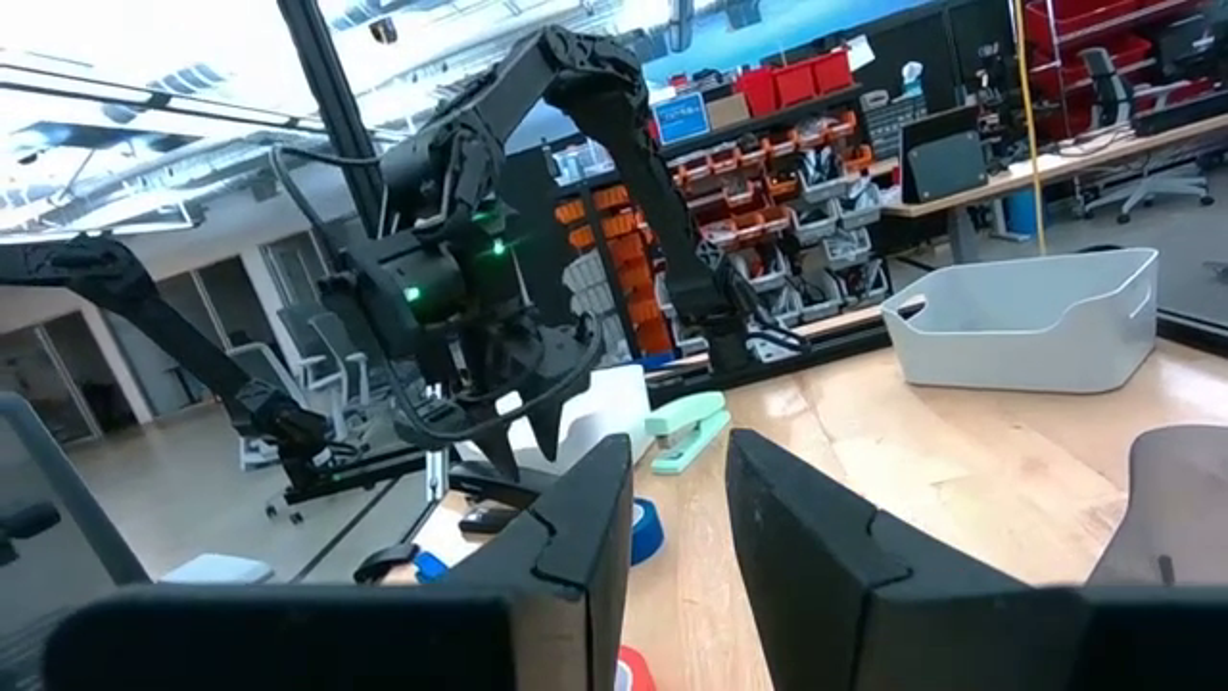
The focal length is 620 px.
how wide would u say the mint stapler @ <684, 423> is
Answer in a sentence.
The span of the mint stapler @ <684, 423> from edge to edge is 5.8 cm.
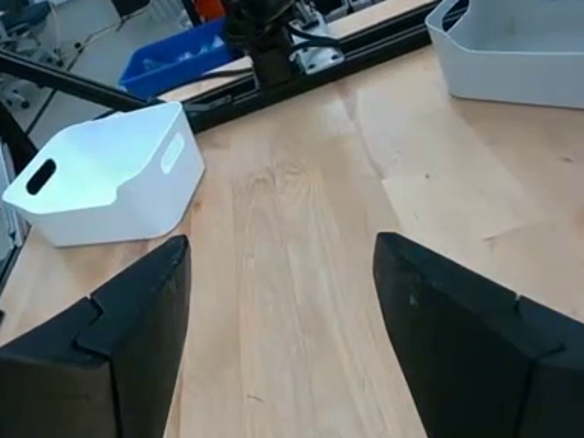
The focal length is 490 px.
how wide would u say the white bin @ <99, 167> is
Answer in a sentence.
The span of the white bin @ <99, 167> from edge to edge is 21.0 cm.
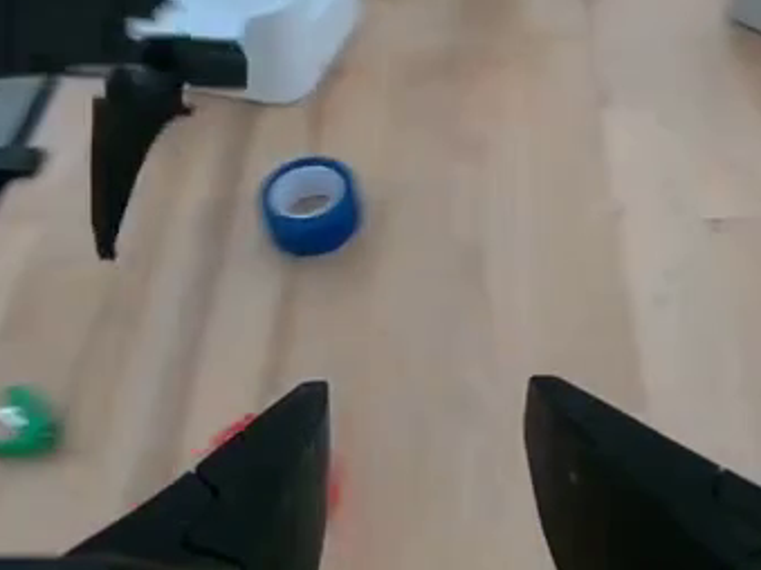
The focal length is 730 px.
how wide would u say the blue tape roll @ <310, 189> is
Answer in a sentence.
The span of the blue tape roll @ <310, 189> from edge to edge is 5.7 cm.
